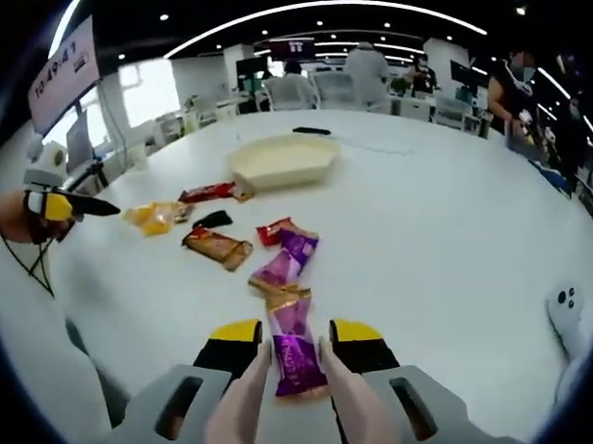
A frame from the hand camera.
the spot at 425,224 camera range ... 21 cm
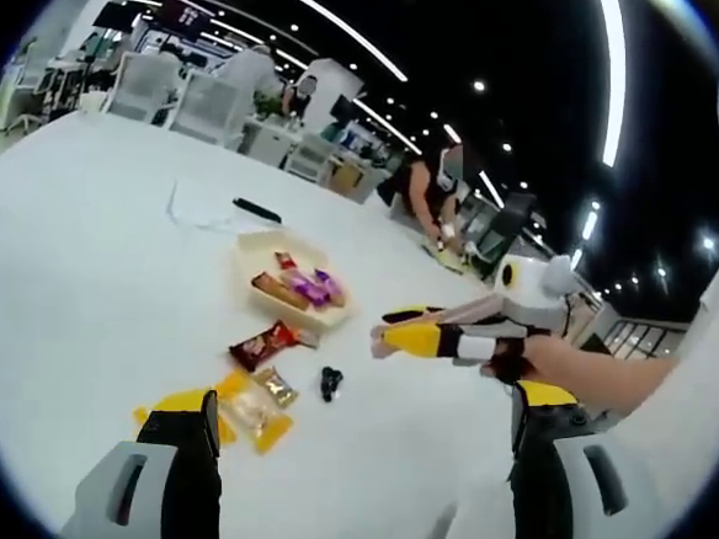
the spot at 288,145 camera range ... 252 cm
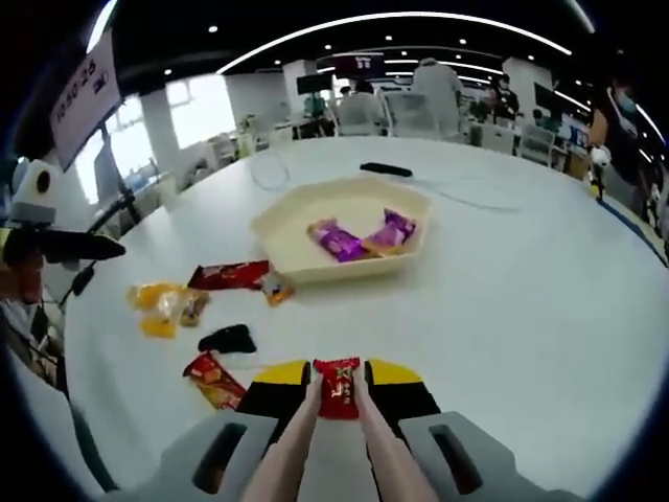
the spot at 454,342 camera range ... 14 cm
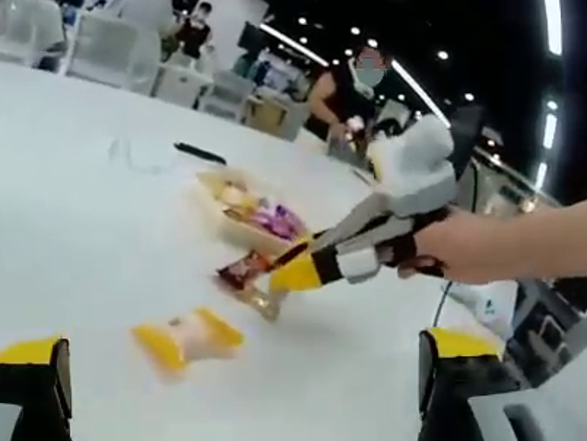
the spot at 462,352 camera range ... 9 cm
